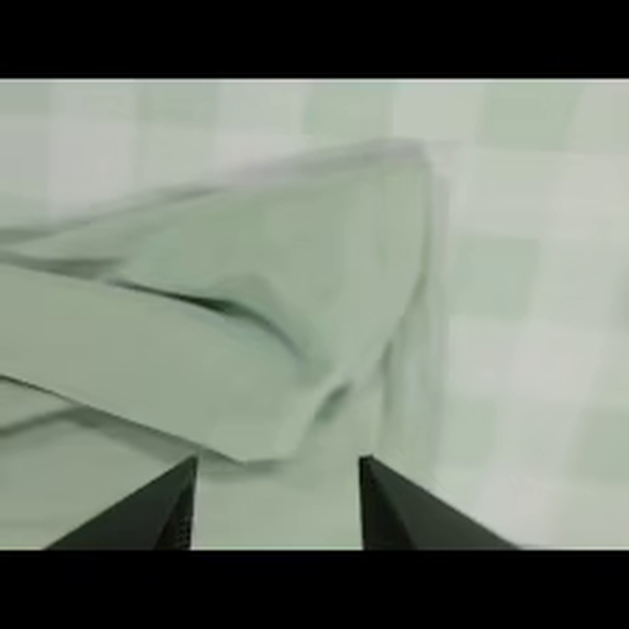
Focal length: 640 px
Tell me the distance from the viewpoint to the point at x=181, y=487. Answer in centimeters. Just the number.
16.9
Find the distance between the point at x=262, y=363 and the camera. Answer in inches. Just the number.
12.4
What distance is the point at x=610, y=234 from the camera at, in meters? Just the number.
0.296
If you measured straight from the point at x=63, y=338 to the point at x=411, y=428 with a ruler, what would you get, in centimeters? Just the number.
18.1
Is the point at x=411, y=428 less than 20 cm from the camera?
nope
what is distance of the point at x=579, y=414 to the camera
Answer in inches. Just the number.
12.5
